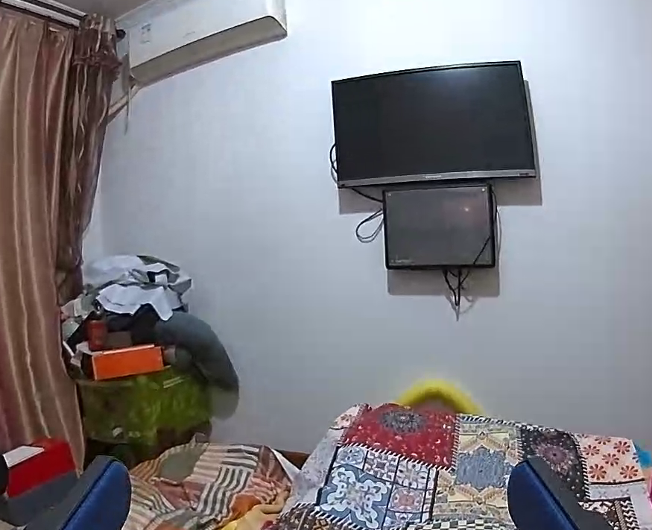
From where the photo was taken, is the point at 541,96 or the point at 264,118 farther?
the point at 264,118

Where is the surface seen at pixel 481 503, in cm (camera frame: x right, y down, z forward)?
(28.9, 42.2, 72.0)

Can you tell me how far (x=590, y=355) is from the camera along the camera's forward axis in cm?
143.9

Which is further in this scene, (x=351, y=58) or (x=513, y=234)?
(x=351, y=58)

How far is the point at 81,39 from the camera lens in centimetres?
201.1

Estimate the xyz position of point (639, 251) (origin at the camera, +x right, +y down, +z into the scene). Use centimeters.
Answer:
(111.3, -9.1, 136.8)

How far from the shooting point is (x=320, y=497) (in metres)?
0.745

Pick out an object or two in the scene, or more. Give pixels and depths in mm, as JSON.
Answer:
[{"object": "quilt", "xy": [442, 514], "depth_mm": 705}]

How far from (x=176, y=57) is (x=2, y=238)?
115.7 centimetres

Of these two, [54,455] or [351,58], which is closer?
[54,455]

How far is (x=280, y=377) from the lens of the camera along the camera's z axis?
74.43 inches

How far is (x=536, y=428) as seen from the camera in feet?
3.043

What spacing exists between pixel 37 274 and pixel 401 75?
1708 millimetres

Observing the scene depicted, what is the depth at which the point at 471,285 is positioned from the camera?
160.5 cm

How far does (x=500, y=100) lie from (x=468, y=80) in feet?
0.453

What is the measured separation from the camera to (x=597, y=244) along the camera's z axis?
1428 mm

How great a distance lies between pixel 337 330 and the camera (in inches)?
70.76

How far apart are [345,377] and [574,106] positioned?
4.544 ft
